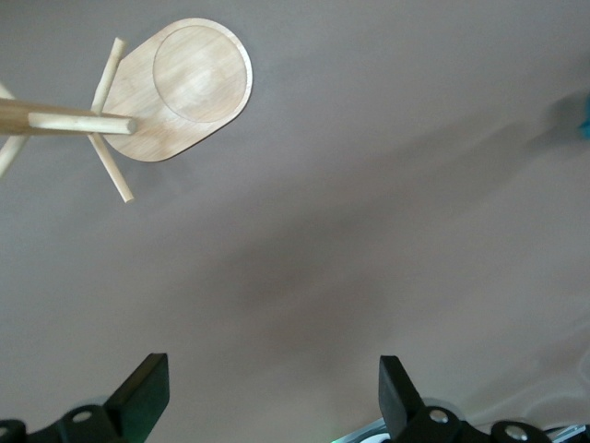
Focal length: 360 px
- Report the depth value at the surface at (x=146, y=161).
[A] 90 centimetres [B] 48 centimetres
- [B]
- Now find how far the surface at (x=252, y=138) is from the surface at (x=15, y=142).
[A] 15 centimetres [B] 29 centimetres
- [B]
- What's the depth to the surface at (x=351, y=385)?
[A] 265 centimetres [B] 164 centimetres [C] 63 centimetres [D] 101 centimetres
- [C]
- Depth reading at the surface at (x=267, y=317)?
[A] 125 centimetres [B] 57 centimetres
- [B]
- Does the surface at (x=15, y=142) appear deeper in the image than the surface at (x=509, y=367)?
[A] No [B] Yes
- [A]
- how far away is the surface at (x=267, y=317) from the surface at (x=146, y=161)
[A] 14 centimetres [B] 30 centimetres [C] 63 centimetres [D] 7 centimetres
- [B]
